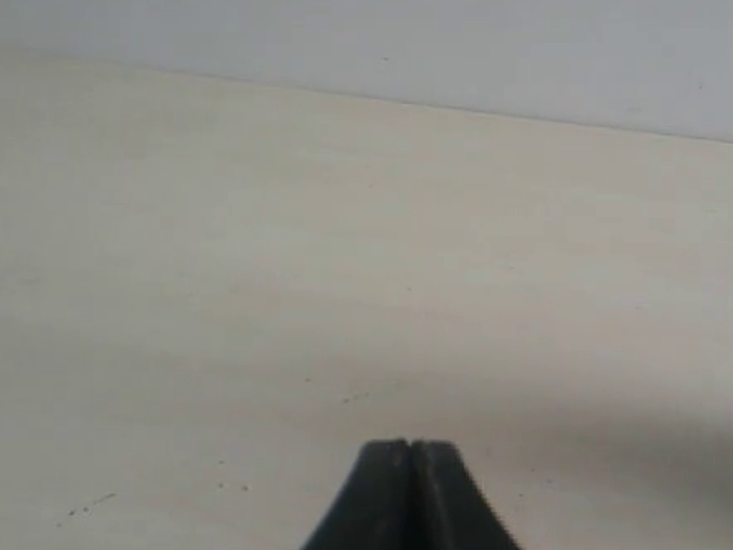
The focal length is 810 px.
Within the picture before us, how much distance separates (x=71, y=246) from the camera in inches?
18.36

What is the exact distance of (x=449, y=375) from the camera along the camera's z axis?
15.80 inches

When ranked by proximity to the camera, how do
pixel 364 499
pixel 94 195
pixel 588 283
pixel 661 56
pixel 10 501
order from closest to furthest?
pixel 364 499, pixel 10 501, pixel 588 283, pixel 94 195, pixel 661 56

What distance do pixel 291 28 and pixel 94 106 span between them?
0.528 feet

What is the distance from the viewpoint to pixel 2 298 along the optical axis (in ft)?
1.40

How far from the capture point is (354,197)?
0.54 meters

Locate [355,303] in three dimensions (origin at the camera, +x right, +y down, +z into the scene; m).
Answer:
(-0.006, 0.015, 0.445)

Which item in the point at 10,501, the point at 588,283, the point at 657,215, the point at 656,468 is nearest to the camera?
the point at 10,501

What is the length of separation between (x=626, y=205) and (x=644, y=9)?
0.17m

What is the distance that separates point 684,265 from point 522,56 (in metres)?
0.23

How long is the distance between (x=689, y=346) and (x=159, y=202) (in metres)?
0.33

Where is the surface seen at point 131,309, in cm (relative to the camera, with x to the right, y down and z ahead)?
(-12.0, 1.8, 42.5)

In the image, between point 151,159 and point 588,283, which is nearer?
point 588,283

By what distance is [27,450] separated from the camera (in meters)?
0.34

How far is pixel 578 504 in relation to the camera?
0.34 m

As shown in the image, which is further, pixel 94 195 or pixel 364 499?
pixel 94 195

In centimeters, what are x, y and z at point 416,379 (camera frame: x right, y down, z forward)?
(2.5, 5.1, 39.8)

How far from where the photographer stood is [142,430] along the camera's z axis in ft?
1.18

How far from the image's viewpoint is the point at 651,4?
61.6 cm

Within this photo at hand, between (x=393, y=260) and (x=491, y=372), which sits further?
(x=393, y=260)

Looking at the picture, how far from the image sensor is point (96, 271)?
450 millimetres

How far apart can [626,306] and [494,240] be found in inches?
3.68

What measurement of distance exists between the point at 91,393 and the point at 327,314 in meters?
0.12
